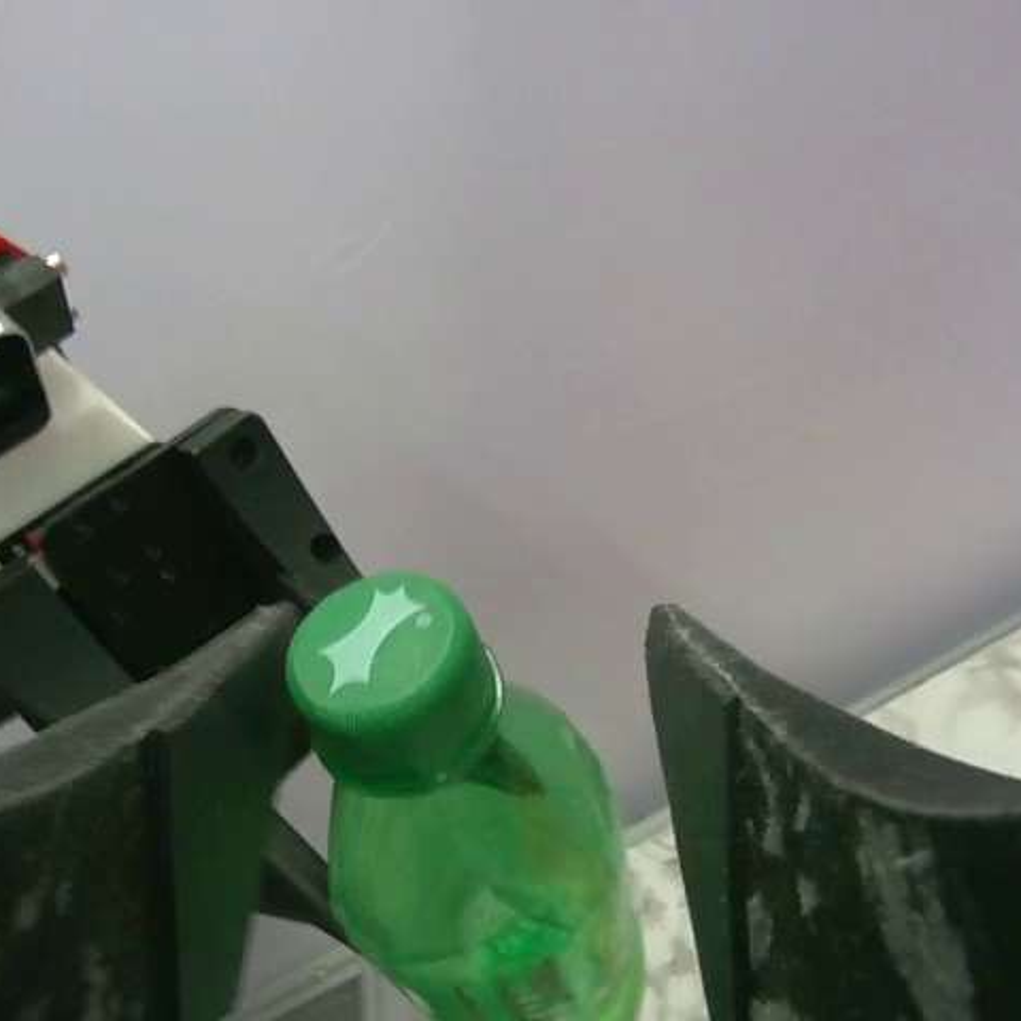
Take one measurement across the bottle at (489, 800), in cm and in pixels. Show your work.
True size ≈ 5.5 cm
Endpoints: (329, 833), (605, 778)
Size in the image = √((605 - 329)² + (833 - 778)²) = 281 px
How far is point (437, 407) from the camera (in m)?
0.538
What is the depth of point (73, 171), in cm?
43.4
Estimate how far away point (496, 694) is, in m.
0.136
